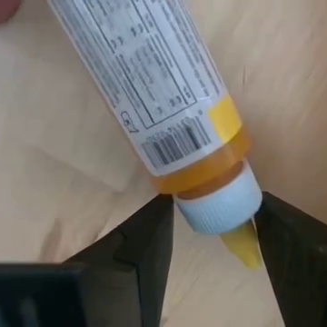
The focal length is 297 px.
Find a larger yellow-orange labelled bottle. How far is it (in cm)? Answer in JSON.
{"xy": [158, 82], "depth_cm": 7.5}
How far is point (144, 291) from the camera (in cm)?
7.2
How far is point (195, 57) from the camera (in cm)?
7.8
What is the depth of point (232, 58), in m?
0.11
